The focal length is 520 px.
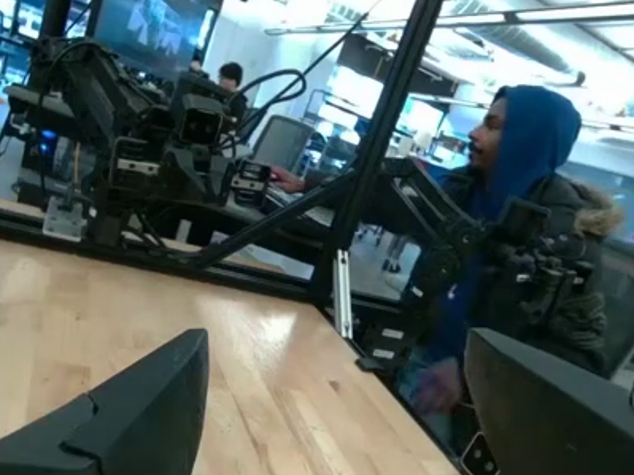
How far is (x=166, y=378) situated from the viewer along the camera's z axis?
78mm

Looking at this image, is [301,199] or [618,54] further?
[618,54]

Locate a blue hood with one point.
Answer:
[523,173]

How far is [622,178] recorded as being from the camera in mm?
4588

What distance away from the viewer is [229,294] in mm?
768

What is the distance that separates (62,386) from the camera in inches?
16.21

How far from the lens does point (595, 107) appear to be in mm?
4439

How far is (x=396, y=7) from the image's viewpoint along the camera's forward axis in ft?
14.17

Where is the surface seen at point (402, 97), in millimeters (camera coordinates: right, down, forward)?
(134, -219, 827)

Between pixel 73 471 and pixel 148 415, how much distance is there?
0.02m

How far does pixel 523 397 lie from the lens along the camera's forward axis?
0.09m

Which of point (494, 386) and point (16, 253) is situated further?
point (16, 253)

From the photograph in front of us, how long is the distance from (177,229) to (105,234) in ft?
1.24

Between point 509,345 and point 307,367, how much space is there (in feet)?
1.83

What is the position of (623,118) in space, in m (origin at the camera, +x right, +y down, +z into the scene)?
(2.540, -0.986, 4.426)

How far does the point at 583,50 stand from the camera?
170.52 inches

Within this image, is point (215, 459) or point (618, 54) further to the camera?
point (618, 54)
